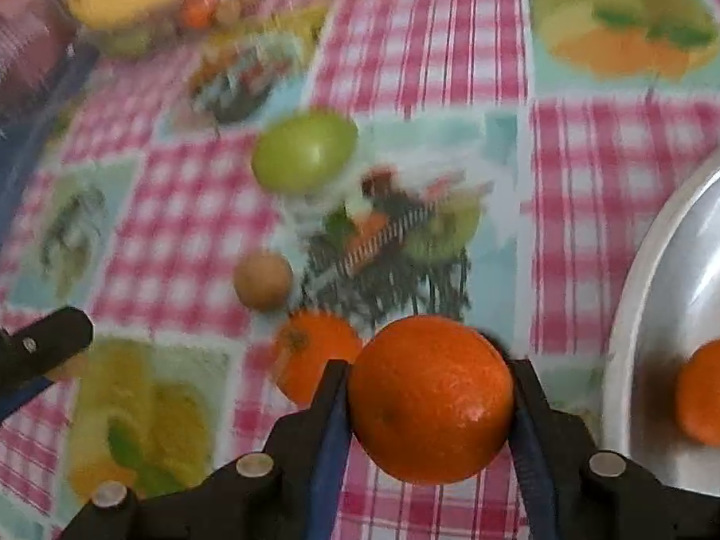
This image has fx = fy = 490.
Given the orange at (428, 389), is the green fruit at (299, 152) left or right of it in the image? left
Is the orange at (428, 389) supposed to come closer to the camera or go farther from the camera to get to the green fruit at (299, 152)? farther
Please state whether the green fruit at (299, 152) is down or up from the orange at (428, 389) in the image frame. up
